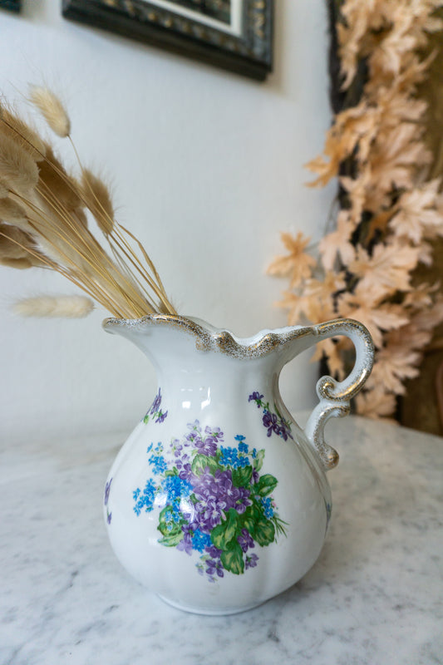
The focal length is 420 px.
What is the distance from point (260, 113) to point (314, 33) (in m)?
0.26

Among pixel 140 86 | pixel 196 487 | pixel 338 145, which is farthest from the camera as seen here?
pixel 338 145

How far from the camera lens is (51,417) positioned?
0.66 m

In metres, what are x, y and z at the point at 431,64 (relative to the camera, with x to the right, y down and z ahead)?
(0.51, -0.65, 1.02)

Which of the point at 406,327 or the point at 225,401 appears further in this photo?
the point at 406,327

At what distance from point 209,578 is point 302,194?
2.64 ft

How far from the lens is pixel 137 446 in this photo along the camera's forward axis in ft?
1.12

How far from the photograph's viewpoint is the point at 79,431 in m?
0.69

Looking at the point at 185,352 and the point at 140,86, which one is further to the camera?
the point at 140,86

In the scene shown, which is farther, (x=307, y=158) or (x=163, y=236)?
(x=307, y=158)

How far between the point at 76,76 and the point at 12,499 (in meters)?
0.61

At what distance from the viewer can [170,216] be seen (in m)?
0.73

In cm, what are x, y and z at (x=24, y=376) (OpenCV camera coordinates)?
(-30, 7, 63)

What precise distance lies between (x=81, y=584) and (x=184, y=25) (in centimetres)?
81

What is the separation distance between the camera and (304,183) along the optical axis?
908 millimetres

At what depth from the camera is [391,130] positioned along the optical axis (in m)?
0.87

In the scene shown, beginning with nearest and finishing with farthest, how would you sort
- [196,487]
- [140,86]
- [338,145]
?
1. [196,487]
2. [140,86]
3. [338,145]

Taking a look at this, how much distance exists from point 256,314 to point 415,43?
0.63 m

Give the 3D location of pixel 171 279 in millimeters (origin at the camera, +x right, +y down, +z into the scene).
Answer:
(-88, -94, 741)

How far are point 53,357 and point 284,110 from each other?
2.22 ft

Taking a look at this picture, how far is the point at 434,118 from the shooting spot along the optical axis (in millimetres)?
1022

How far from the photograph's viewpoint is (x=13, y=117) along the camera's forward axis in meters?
0.29

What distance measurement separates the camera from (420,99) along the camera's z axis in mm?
1004
